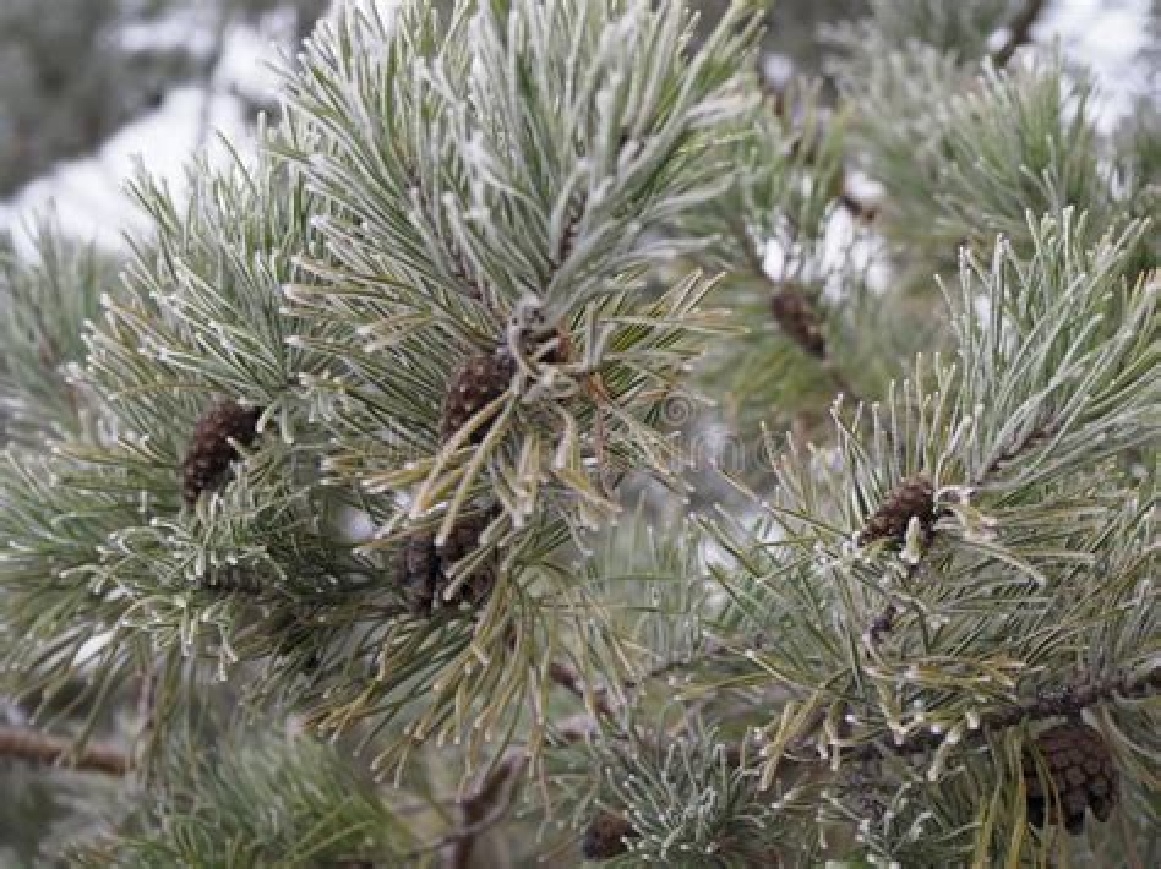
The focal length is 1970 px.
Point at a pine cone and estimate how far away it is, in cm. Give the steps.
Position in the image: (1071, 777)
Edges: (1066, 828), (1078, 723)
Apparent size = √((1078 − 1066)² + (828 − 723)²) = 106 px
Physical size ≈ 4.2 cm
Depth = focal length × physical size / apparent size = 1970 × 4.2 / 106 = 78.1 cm
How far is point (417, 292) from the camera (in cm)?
74.5
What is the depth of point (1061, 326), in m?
0.72
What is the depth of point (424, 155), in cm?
71.4
